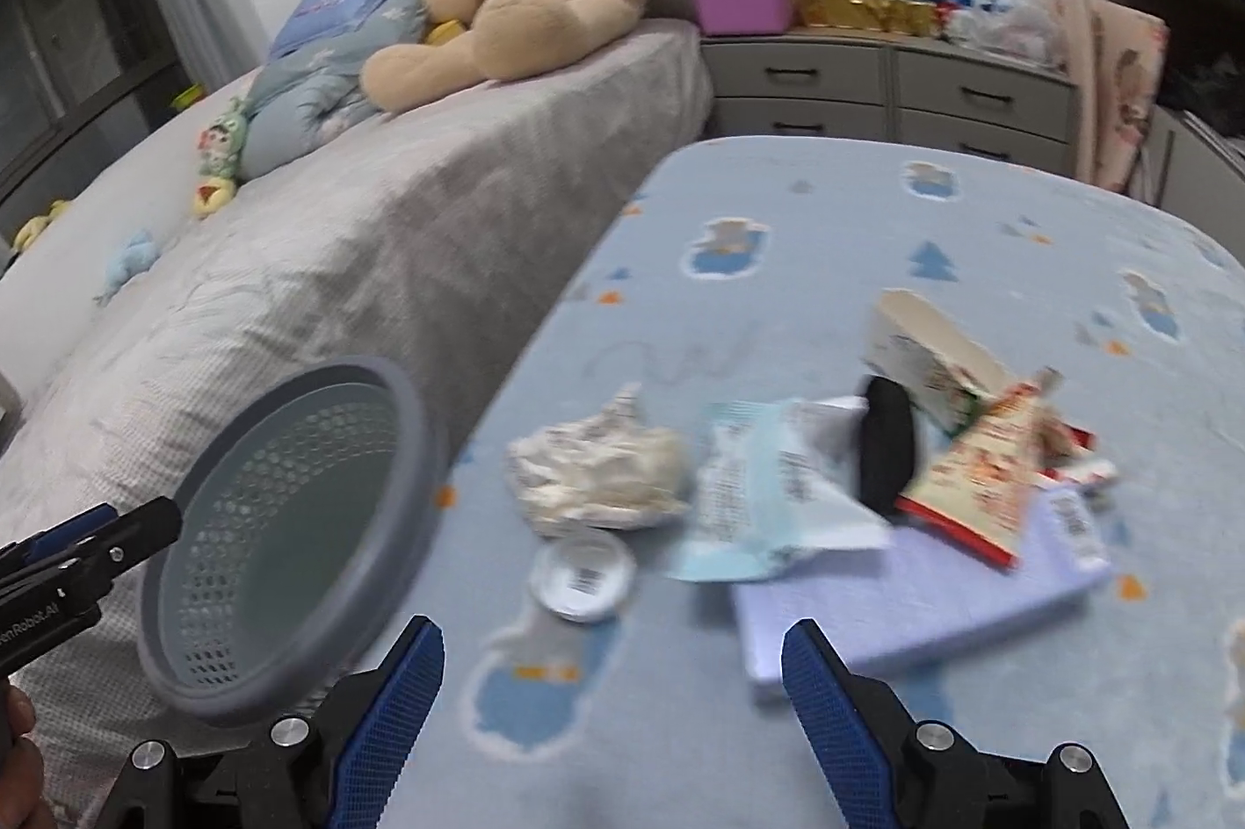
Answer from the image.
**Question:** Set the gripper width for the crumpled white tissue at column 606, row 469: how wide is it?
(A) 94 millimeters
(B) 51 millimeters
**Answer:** (B)

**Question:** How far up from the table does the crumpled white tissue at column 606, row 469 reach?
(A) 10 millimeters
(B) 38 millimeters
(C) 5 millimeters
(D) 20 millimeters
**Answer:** (B)

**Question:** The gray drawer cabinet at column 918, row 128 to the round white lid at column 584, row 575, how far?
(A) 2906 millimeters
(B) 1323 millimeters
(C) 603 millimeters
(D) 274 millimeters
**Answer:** (B)

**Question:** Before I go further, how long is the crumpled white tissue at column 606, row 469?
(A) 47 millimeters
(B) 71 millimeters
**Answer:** (B)

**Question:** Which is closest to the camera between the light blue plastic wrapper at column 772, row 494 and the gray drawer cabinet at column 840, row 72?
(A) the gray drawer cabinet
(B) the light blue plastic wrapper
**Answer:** (B)

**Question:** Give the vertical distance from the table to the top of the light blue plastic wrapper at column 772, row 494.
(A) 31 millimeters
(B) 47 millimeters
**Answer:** (B)

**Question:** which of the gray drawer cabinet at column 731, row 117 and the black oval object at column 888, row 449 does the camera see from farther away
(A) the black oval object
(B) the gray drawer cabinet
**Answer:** (B)

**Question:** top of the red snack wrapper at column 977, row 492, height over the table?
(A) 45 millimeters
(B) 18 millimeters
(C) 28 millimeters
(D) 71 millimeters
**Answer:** (A)

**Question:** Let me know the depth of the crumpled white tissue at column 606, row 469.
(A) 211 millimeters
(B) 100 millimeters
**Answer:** (A)

